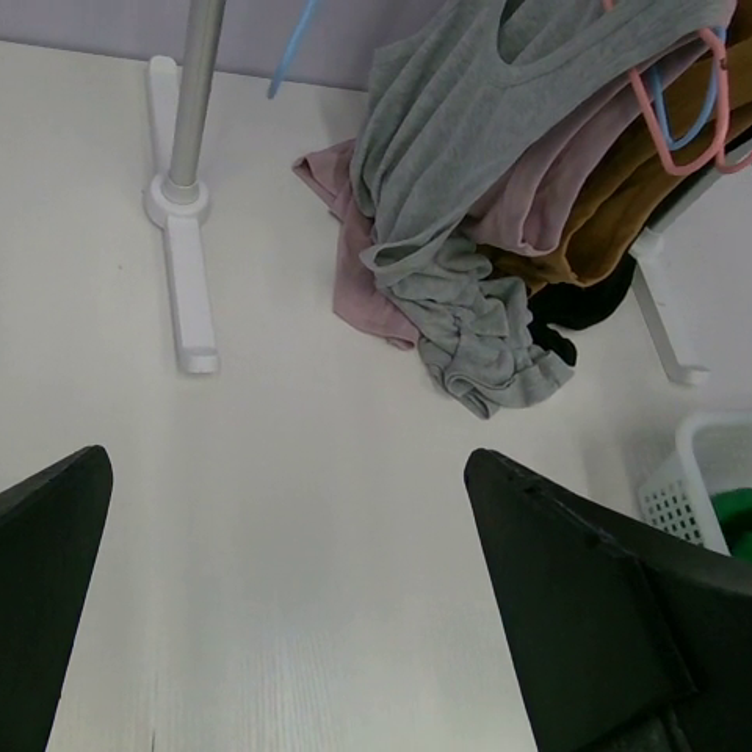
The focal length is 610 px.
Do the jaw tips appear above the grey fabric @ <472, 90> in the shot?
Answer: no
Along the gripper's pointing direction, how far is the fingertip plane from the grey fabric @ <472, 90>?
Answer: 40.1cm
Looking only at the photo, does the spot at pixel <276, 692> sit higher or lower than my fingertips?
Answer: lower
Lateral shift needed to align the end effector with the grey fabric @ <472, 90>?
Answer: 13.3cm to the right
